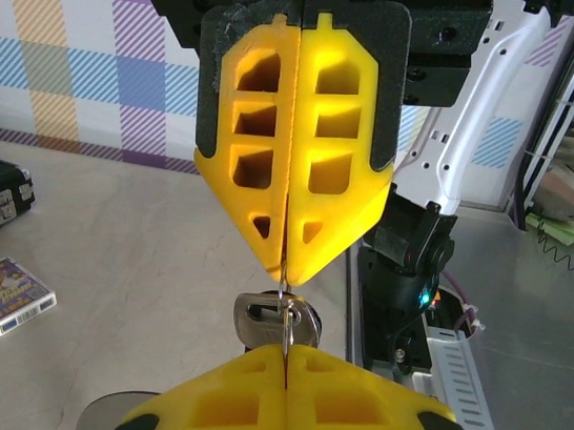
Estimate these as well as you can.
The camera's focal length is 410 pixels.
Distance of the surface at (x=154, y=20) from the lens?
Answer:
roughly 67.4 cm
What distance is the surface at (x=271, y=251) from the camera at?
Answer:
roughly 10.0 cm
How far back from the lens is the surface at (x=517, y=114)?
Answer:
roughly 67.6 cm
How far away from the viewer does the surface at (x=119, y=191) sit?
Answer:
roughly 63.7 cm
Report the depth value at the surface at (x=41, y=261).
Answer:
roughly 48.4 cm
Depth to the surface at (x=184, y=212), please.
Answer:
roughly 61.3 cm
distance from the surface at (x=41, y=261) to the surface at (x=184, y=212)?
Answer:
roughly 19.9 cm
